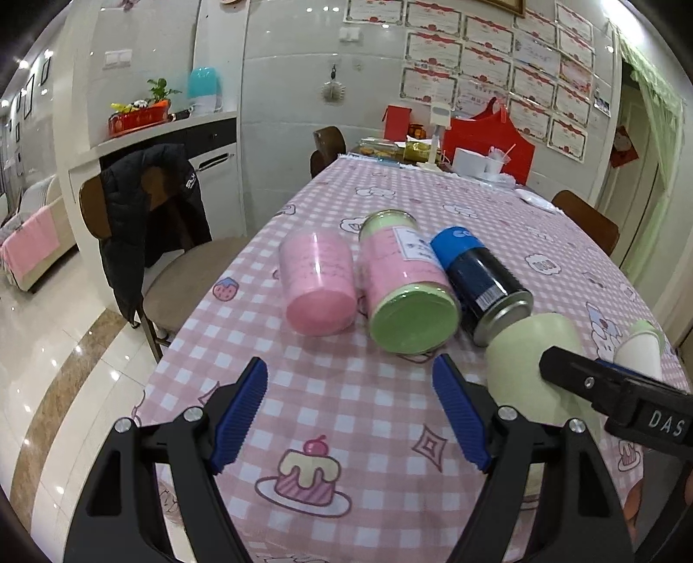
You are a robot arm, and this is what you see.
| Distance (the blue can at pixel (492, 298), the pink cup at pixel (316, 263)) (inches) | 5.4 |
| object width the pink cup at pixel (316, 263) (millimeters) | 53 |
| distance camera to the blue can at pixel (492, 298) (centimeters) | 18.6 |
